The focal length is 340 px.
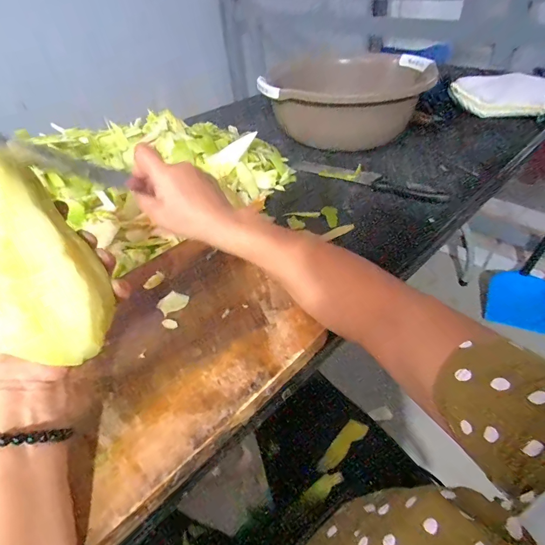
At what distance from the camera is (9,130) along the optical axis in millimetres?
1267

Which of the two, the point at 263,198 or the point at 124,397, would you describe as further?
the point at 263,198

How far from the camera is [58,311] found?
226mm

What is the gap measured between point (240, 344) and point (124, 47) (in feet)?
5.117

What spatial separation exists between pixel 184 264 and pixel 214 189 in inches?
4.83

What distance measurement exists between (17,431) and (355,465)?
39.3cm

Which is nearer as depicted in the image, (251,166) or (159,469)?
(159,469)

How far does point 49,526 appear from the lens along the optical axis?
0.686 feet

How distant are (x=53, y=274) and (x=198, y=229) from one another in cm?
13.6

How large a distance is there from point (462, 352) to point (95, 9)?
5.461ft

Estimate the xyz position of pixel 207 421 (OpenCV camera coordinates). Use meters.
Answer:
(-0.055, 0.126, 0.285)

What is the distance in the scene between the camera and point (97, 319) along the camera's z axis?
0.244m

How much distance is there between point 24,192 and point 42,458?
0.610ft

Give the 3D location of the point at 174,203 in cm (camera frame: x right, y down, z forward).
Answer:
(-9.5, -6.7, 32.6)

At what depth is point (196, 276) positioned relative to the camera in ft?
1.351

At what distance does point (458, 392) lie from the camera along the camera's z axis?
233 millimetres

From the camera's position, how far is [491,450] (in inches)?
8.10

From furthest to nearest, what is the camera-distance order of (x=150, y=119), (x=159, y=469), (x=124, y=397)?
(x=150, y=119)
(x=124, y=397)
(x=159, y=469)

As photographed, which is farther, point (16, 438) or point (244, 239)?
point (244, 239)

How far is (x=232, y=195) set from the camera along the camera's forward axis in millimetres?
578

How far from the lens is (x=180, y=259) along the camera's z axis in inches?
16.98

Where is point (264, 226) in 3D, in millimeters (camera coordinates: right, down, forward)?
(-9, -46, 343)

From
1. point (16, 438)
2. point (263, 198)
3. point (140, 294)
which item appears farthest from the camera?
point (263, 198)
